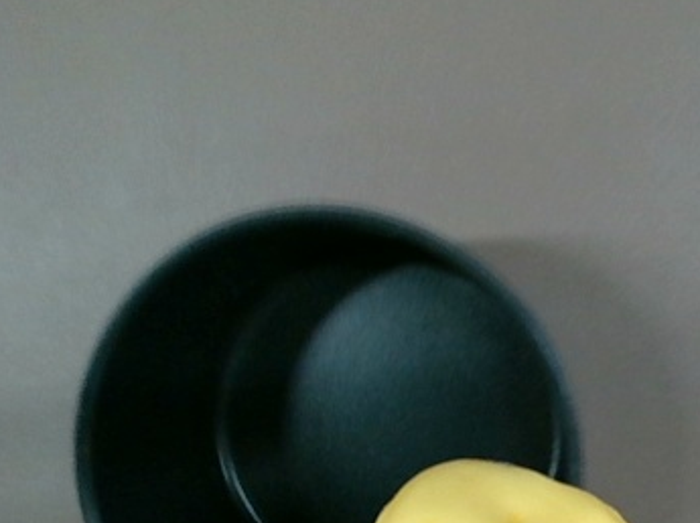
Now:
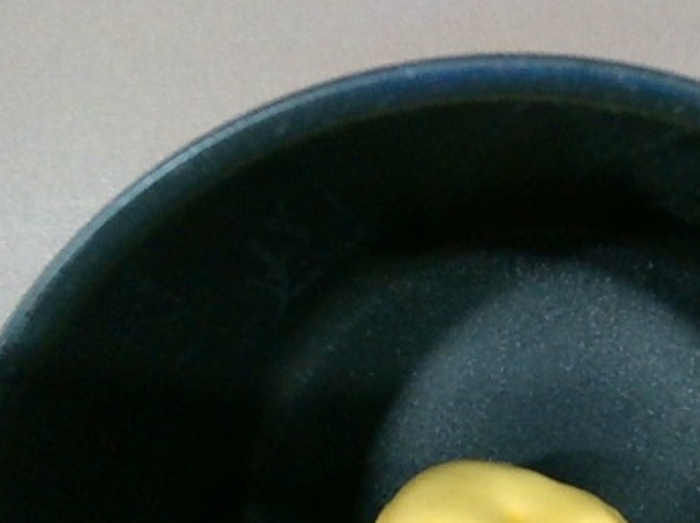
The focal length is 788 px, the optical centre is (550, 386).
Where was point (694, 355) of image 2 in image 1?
[462, 321]
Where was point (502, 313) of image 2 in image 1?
[357, 297]
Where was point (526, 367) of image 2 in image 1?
[371, 328]
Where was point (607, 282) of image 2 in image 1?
[414, 280]
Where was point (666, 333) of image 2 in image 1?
[446, 308]
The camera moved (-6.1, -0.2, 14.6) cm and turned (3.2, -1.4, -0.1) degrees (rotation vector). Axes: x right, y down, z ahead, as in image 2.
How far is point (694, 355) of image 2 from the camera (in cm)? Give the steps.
Match in image 1: (462, 321)
Lens distortion: small
Corrected for the turn = (462, 321) rotated by (-3.2, 1.4, 0.1) degrees = (482, 365)
Parallax in x = 482 - 694 = -212 px
Pixels from centre = 482 - 550 = -68 px
Depth = (focal length * move right - pixels from centre * move ahead) / parallax = (788 * (-6.1) - (-68) * 14.6) / (-212) = (-4806.8 - (-992.8)) / (-212) = -3814 / (-212) = 18.0 cm
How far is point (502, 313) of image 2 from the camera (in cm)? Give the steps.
Match in image 1: (357, 297)
Lens distortion: small
Corrected for the turn = (357, 297) rotated by (-3.2, 1.4, 0.1) degrees = (378, 341)
Parallax in x = 378 - 502 = -124 px
Pixels from centre = 378 - 550 = -172 px
Depth = (focal length * move right - pixels from centre * move ahead) / parallax = (788 * (-6.1) - (-172) * 14.6) / (-124) = (-4806.8 - (-2511.2)) / (-124) = -2295.6 / (-124) = 18.5 cm
